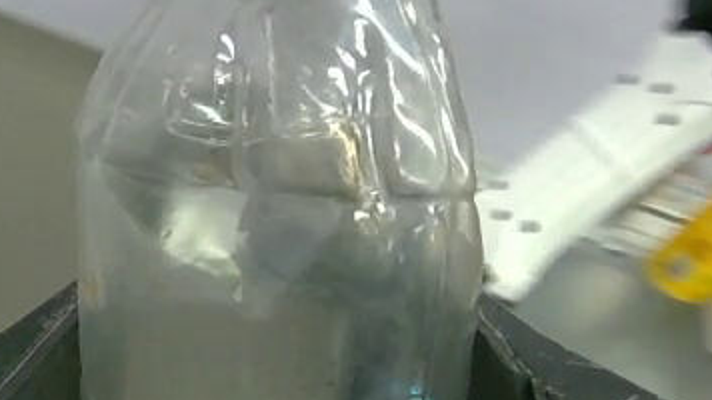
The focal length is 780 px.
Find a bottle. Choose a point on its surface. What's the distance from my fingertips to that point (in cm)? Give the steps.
Where the fingertips would meet: at (273, 288), depth ≈ 14.9 cm
Bottle: at (283, 261), depth ≈ 8.5 cm
Forward = object depth − fingertip depth = 8.5 − 14.9 = -6.4 cm
Right of the fingertips ≈ 0.1 cm
Down from the fingertips ≈ -1.1 cm
Distance = √(forward² + right² + down²) = √((-6.4)² + 0.1² + (-1.1)²) = 6.5 cm
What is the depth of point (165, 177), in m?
0.088
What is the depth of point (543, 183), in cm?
48.7
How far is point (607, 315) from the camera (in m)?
0.761
